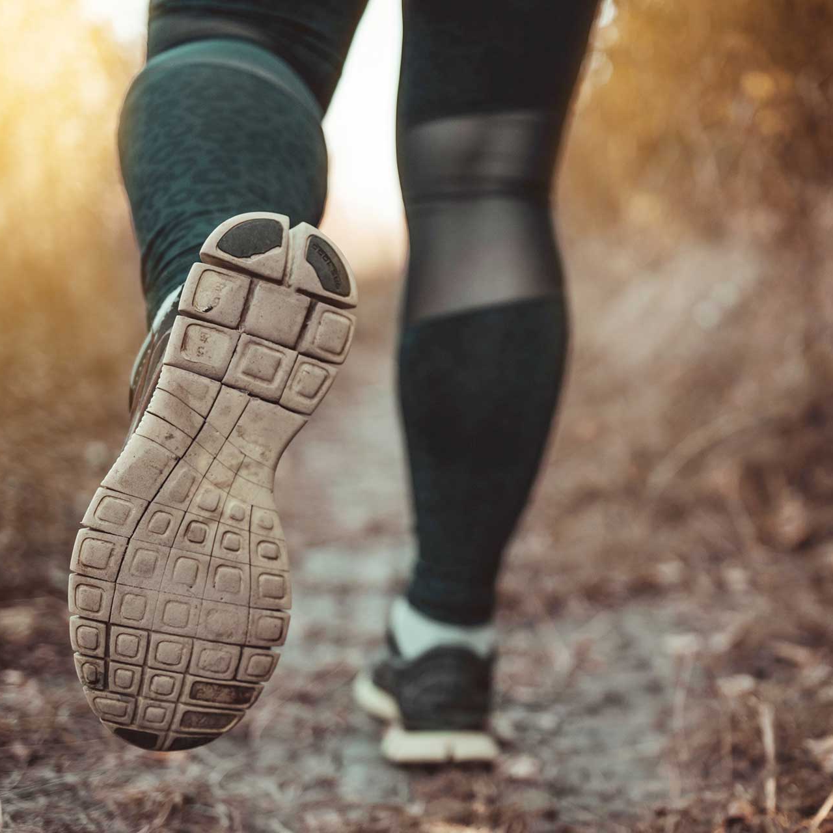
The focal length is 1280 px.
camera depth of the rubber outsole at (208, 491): 66.9 centimetres
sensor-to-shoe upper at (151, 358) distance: 68.8 centimetres
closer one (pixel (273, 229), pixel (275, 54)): pixel (273, 229)
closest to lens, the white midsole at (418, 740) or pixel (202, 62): pixel (202, 62)
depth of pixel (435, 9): 81.8 centimetres
